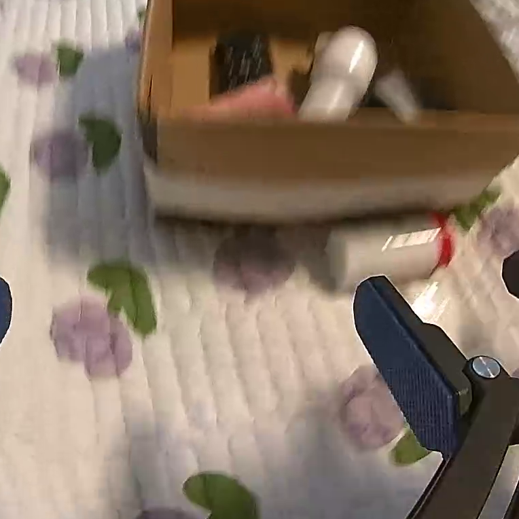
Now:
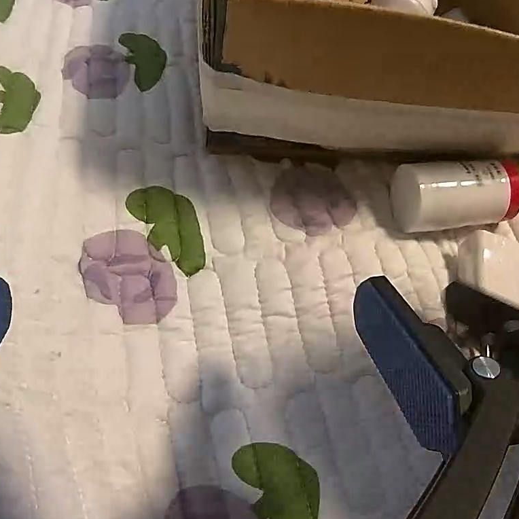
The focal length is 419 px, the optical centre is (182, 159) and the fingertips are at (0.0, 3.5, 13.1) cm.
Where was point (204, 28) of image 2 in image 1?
[143, 133]
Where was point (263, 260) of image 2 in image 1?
[208, 319]
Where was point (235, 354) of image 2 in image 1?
[184, 400]
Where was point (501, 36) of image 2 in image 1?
[418, 127]
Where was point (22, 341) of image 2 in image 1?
[5, 395]
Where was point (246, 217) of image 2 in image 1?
[192, 282]
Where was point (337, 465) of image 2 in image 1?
[275, 491]
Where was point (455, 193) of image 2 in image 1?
[381, 254]
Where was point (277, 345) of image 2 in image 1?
[220, 392]
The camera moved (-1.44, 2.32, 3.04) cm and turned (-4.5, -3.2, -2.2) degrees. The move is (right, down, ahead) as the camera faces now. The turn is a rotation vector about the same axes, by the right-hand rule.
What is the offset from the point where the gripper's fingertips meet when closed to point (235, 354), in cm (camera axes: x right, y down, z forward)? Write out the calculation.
Match in image 1: (184, 400)
Lens distortion: too large to triangulate
Depth ≈ 15.3 cm
Right of the camera ≈ 2.1 cm
Down from the camera ≈ 7.8 cm
From the fingertips = (right, down, depth) − fingertips = (2.1, 7.8, 15.3) − (0.0, 3.5, 13.1) = (2.1, 4.3, 2.2) cm
Would the fingertips close on that exact spot? no
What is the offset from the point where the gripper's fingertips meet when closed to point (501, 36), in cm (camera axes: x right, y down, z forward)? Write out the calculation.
Match in image 1: (418, 127)
Lens distortion: too large to triangulate
Depth ≈ 12.1 cm
Right of the camera ≈ 12.3 cm
Down from the camera ≈ -4.7 cm
From the fingertips = (right, down, depth) − fingertips = (12.3, -4.7, 12.1) − (0.0, 3.5, 13.1) = (12.3, -8.2, -1.0) cm
Would the fingertips close on that exact spot? no
